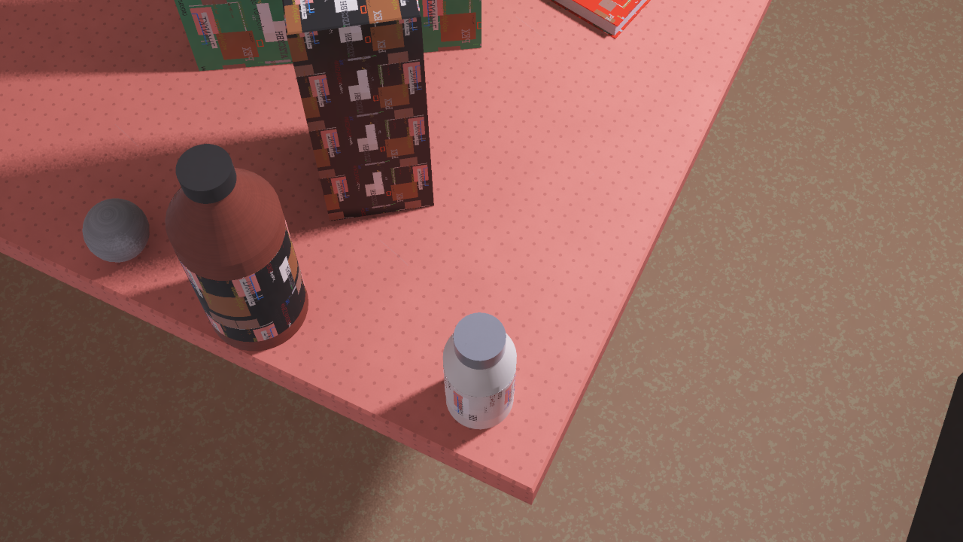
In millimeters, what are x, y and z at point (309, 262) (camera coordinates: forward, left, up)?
(770, 117, 6)

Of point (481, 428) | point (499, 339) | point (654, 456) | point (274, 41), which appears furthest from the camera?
point (654, 456)

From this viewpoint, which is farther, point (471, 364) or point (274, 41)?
point (274, 41)

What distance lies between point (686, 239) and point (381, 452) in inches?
19.11

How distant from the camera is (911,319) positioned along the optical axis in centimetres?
143.3

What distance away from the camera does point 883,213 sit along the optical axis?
4.937 ft

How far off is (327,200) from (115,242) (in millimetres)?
140

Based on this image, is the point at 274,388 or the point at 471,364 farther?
the point at 274,388

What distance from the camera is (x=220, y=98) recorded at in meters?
0.832

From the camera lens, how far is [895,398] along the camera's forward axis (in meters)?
1.384

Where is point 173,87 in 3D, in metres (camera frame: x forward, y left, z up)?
(0.837, 0.228, 0.136)

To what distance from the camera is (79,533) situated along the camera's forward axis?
130.5 cm

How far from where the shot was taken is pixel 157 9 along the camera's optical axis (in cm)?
87.1

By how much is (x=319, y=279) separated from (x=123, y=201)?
139 mm

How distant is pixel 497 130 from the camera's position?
2.689 ft

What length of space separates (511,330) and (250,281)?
0.181 m

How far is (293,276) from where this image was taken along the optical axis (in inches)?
27.48
